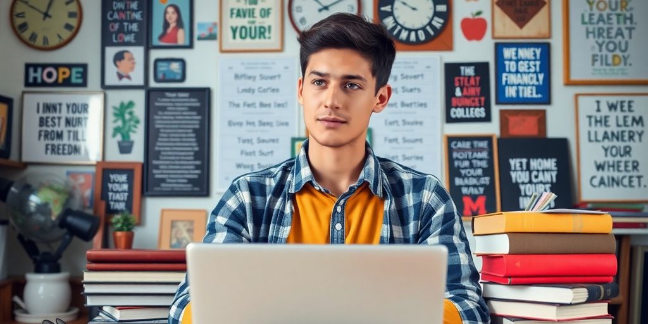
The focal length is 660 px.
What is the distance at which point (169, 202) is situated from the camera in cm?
273

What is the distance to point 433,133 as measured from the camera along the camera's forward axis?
2719mm

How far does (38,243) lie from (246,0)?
4.34 ft

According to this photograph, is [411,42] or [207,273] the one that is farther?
[411,42]

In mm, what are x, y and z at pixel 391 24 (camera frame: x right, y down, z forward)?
(282, -573, 2746)

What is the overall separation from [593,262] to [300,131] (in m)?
1.59

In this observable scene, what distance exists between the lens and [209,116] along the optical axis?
2740 millimetres

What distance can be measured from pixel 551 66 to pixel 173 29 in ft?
5.25

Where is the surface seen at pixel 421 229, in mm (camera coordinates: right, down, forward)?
(217, 150, 1459)

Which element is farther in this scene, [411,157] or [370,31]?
[411,157]

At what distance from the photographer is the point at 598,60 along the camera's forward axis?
2.75m

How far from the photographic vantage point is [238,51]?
2.75 meters

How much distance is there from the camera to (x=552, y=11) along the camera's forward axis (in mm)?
2768

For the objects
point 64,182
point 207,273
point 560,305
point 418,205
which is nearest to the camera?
point 207,273

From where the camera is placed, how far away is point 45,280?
2.40m

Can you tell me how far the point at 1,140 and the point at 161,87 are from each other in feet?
2.15

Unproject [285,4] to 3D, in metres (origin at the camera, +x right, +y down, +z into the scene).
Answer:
(-0.16, -0.67, 2.78)

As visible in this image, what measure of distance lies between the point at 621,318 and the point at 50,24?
258 cm

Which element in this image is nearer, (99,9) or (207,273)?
(207,273)

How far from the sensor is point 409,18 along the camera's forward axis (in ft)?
9.03

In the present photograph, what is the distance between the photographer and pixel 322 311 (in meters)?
0.81

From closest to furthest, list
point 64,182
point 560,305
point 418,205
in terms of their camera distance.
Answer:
point 560,305
point 418,205
point 64,182

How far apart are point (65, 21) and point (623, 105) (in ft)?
7.76
